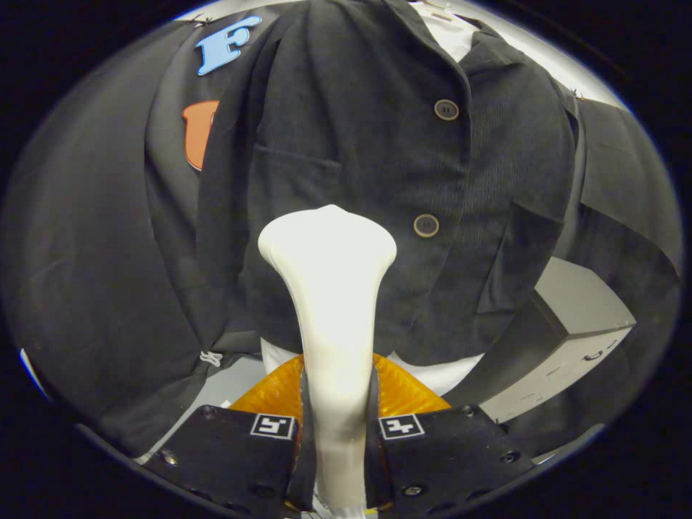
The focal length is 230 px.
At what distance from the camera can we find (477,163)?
139mm

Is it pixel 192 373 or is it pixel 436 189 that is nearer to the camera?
pixel 436 189

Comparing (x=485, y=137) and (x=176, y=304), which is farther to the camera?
(x=176, y=304)

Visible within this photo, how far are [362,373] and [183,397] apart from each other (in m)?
1.34

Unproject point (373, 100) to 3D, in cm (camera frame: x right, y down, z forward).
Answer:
(2.0, -13.5, 13.1)

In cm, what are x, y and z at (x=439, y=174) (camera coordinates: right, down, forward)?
(6.7, -7.1, 14.7)

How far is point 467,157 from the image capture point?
0.14 metres

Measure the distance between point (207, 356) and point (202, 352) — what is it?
0.110ft

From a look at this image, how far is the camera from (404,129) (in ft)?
0.45

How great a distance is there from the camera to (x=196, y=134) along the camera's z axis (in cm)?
53.5

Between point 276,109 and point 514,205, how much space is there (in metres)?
0.22

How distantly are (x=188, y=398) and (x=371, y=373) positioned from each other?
134.3 centimetres

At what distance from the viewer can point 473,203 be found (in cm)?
15.3

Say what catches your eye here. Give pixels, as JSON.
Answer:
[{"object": "dark corduroy jacket", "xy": [373, 181]}, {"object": "black cloth wall", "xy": [92, 273]}, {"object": "white garment steamer", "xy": [329, 288]}, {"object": "grey cabinet", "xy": [579, 339]}]

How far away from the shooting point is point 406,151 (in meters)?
0.14

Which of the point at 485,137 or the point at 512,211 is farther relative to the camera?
the point at 512,211

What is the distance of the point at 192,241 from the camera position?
28.65 inches

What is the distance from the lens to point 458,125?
5.03 inches
